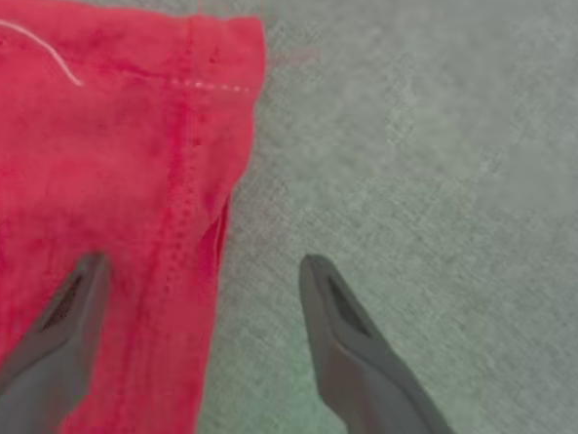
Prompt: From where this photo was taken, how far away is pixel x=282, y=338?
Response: Approximately 13.1 cm.

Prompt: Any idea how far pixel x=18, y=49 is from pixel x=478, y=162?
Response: Approximately 13.3 cm.

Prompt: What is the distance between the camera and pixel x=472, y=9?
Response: Approximately 15.7 cm.

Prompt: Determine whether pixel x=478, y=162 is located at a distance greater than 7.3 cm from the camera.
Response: Yes.

